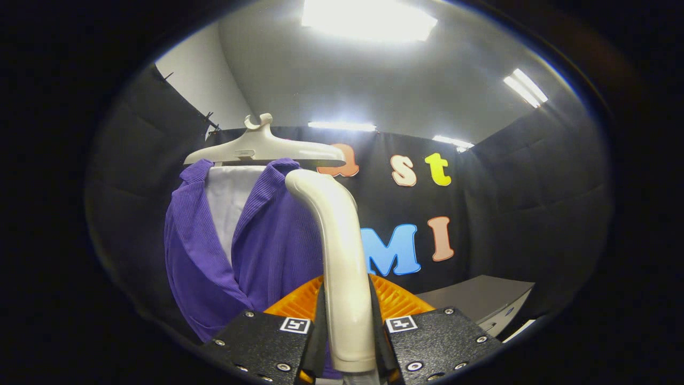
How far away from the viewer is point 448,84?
1.457m

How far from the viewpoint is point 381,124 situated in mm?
2490

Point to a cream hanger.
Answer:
(261, 149)

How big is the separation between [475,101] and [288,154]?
2836mm

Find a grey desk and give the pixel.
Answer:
[481,299]

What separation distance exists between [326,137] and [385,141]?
37.1 cm

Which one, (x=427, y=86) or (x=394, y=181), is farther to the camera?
(x=427, y=86)

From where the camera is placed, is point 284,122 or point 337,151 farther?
point 284,122

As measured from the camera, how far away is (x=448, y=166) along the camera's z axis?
3.503ft

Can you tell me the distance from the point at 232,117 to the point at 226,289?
2044 millimetres

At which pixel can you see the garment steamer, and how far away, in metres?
(337,256), 0.112 metres

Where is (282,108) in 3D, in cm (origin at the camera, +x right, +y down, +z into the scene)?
(-91.2, -146.3, 202.2)

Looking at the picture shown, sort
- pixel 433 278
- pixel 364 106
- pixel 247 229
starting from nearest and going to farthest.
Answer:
pixel 247 229 → pixel 433 278 → pixel 364 106

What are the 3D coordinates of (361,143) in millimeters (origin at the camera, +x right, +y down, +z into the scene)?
(82, -380, 980)

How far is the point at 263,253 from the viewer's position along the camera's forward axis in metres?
0.224

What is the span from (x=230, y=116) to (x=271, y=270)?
1.987m

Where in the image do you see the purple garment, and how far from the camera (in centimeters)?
(266, 251), 22.7 centimeters

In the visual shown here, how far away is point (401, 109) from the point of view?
2.134 meters

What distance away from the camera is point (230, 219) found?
0.798 feet

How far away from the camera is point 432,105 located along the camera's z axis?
1.949 m

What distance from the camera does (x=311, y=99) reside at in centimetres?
191.7
